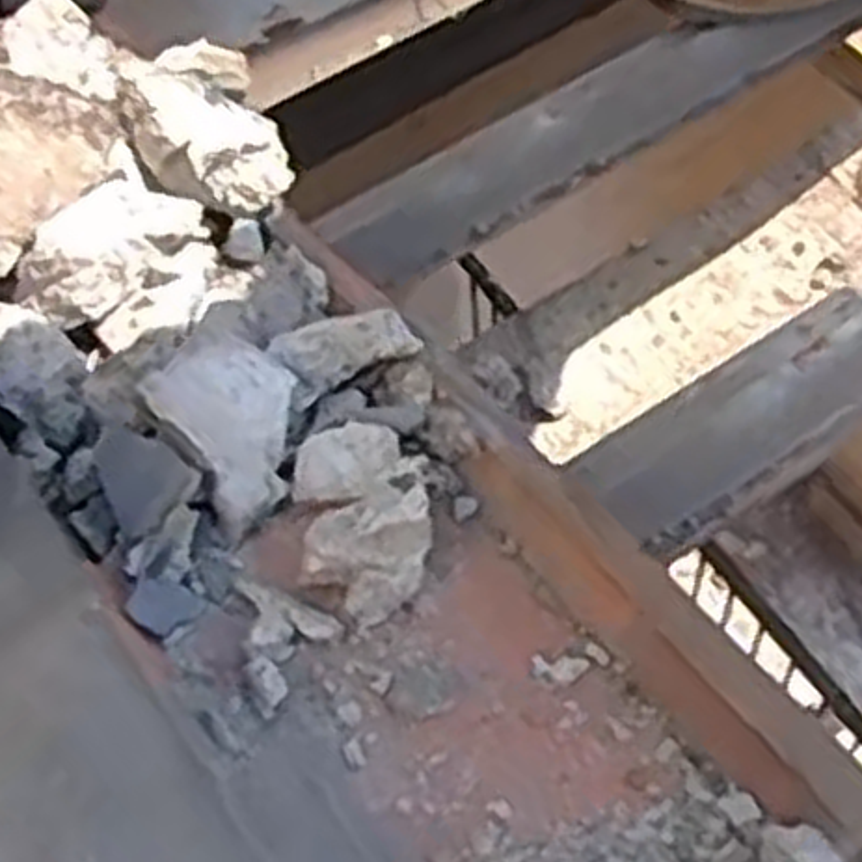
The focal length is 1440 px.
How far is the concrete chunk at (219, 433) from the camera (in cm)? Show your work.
Opposite edges: (186, 343), (284, 495)
True size ≈ 6.5 cm
Apparent size = √((284 - 186)² + (495 - 343)²) = 181 px
Depth = focal length · true size / apparent size = 1440 · 6.5 / 181 = 51.7 cm
